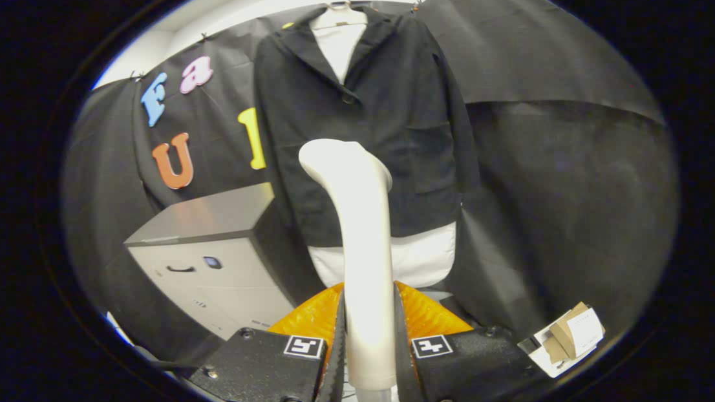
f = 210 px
Q1. Between the grey cabinet seen at (213, 256) and point (375, 250), which is further from where the shot was taken? Answer in a sentence.
A1. As for point (375, 250) and the grey cabinet seen at (213, 256), the farther away is the grey cabinet seen at (213, 256).

Q2. what is distance between point (214, 97) and the grey cabinet seen at (213, 256)
[centimetres] Answer in a sentence.
A2. Taking depth into account, point (214, 97) and the grey cabinet seen at (213, 256) are 81.8 cm apart.

Q3. Could you estimate how much farther point (516, 300) is from the camera than point (345, 128), in centimetres? Answer in a sentence.
A3. Along the optical axis, point (516, 300) is offset behind point (345, 128) by 25.3 cm.

Q4. What's the distance to the dark jacket seen at (368, 120) from the camera position, in centimetres? Answer in a sentence.
A4. From where the picture was taken, the dark jacket seen at (368, 120) is about 35.7 cm away.

Q5. Point (300, 326) or the white garment steamer seen at (362, 249): which one is farther away from the camera? Answer in a sentence.
A5. Comparing the white garment steamer seen at (362, 249) and point (300, 326), the more distant object is the white garment steamer seen at (362, 249).

Q6. Find how much deeper point (495, 318) is than point (296, 60) in this image. [centimetres] Answer in a sentence.
A6. Point (495, 318) sits deeper in the scene than point (296, 60), by 42.4 cm.

